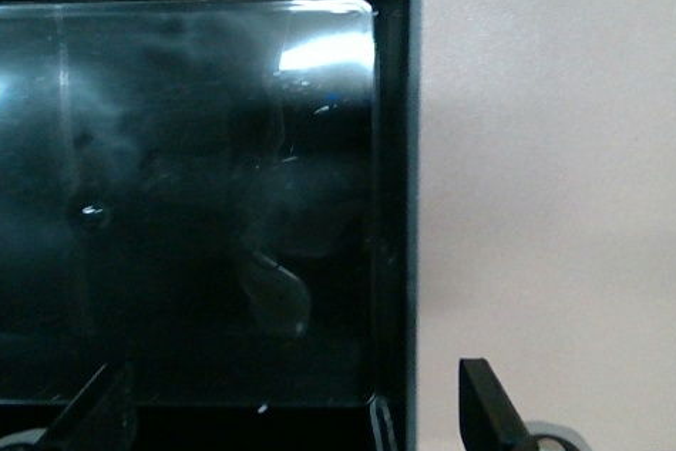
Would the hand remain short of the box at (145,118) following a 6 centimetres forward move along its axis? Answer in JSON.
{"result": true}
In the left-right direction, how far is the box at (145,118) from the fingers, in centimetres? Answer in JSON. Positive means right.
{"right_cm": -8.7}
